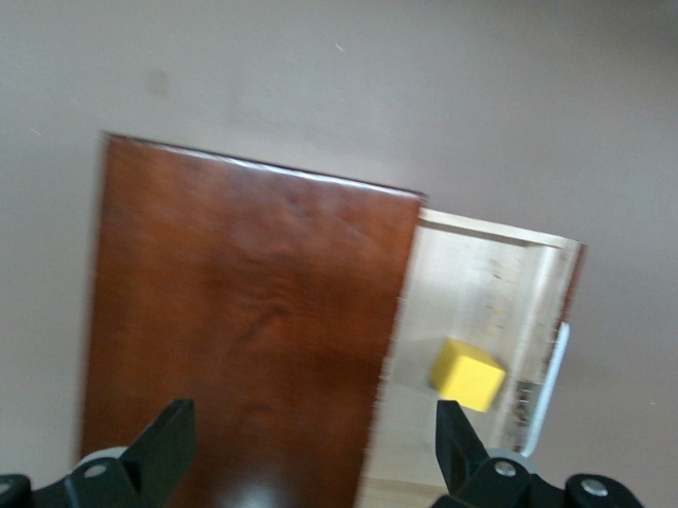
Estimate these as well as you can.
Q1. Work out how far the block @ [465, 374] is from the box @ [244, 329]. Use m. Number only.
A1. 0.216

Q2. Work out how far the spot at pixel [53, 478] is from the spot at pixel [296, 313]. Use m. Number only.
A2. 0.540

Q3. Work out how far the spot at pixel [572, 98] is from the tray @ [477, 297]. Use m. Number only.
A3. 0.297

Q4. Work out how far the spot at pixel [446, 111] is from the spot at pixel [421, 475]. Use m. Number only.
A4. 0.445

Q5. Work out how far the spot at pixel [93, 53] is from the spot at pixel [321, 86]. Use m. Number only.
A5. 0.281

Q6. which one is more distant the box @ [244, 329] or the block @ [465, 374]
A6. block

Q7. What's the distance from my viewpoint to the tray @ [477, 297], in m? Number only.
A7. 0.440

